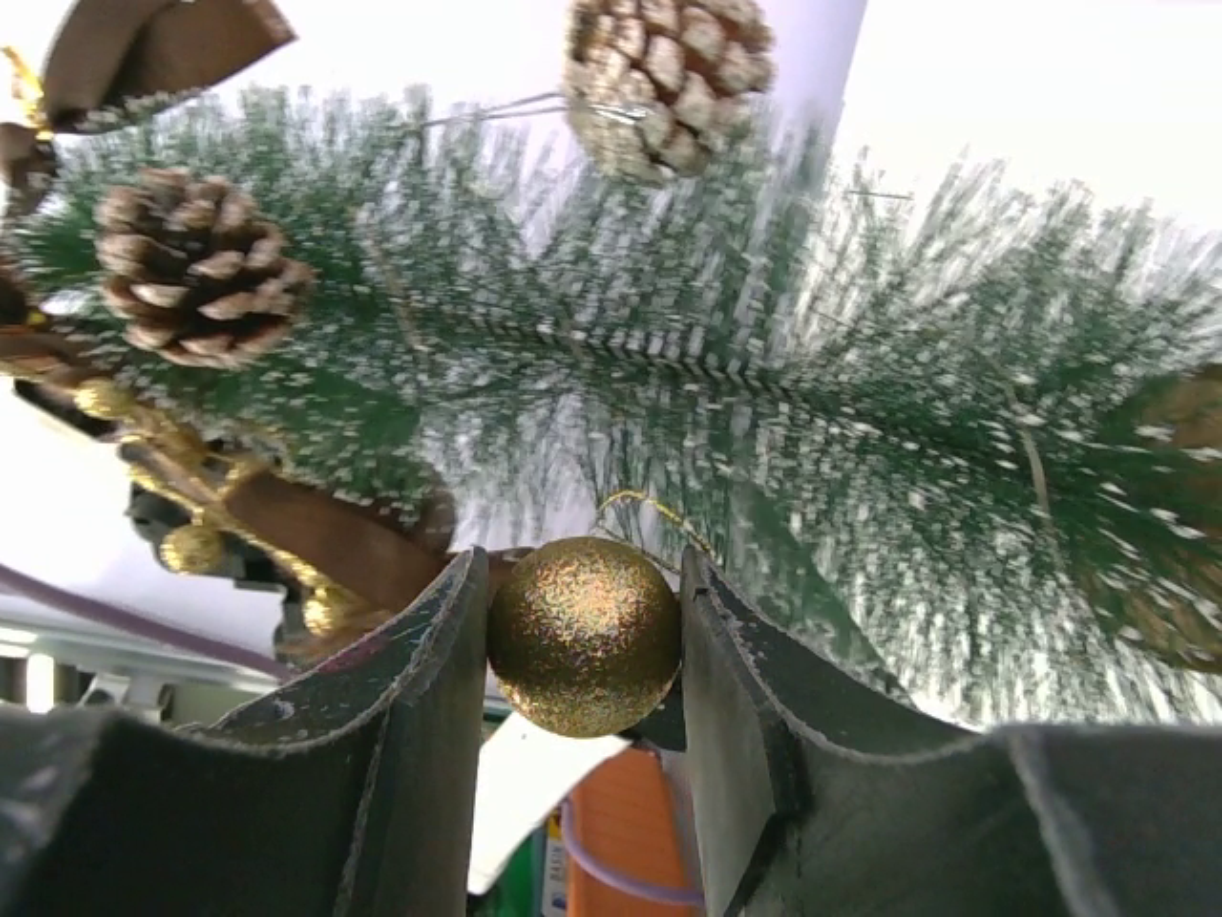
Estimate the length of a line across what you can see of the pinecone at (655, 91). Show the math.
Physical size ~ 3.9 cm
Opposite edges: (566, 91), (757, 91)
Size in the image = 757 - 566 = 191 px
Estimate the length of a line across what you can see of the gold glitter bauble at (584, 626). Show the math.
Physical size ~ 3.4 cm
Opposite edges: (584, 537), (584, 736)
Size in the image = 736 - 537 = 199 px
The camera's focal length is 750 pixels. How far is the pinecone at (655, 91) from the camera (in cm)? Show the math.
Depth = focal length * physical size / size in the image = 750 * 3.9 / 191 = 15.3 cm
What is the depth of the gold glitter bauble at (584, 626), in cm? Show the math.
Depth = focal length * physical size / size in the image = 750 * 3.4 / 199 = 12.8 cm
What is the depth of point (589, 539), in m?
0.139
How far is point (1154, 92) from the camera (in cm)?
25.7
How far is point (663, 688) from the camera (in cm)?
13.1
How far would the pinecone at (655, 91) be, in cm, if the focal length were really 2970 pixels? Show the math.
Depth = focal length * physical size / size in the image = 2970 * 3.9 / 191 = 60.6 cm
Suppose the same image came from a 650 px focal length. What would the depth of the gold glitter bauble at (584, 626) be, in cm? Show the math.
Depth = focal length * physical size / size in the image = 650 * 3.4 / 199 = 11.1 cm
